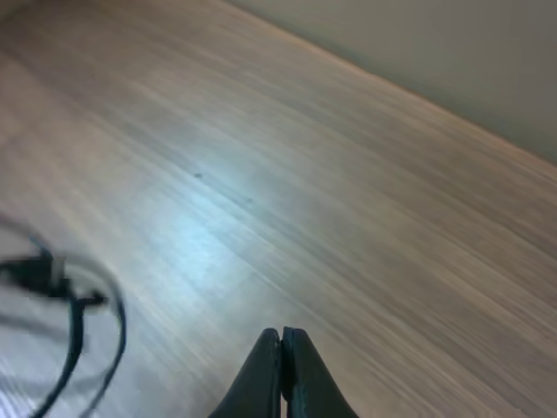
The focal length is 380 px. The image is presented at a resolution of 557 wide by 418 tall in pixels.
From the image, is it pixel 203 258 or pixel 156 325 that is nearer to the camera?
pixel 156 325

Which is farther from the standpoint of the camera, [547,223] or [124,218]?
[124,218]

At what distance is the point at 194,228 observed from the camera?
1.315 feet

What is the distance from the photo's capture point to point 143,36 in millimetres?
562

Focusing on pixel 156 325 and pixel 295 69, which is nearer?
pixel 156 325

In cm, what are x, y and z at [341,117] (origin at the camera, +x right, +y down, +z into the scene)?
(7.5, -10.8, 44.3)

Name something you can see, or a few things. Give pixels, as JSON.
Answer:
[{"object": "cables", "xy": [45, 285]}]

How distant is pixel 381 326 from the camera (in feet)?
1.087

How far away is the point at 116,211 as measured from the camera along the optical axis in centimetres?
42.3

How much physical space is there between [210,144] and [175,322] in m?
0.206

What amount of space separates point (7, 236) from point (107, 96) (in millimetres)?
215

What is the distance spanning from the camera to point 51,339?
1.197 ft

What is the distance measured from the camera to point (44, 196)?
44.7cm

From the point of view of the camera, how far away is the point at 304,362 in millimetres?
73

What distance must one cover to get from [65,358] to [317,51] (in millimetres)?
455

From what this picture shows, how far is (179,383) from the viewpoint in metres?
0.331

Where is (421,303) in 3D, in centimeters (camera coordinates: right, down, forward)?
(12.9, 8.5, 33.6)

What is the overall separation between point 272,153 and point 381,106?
142 millimetres
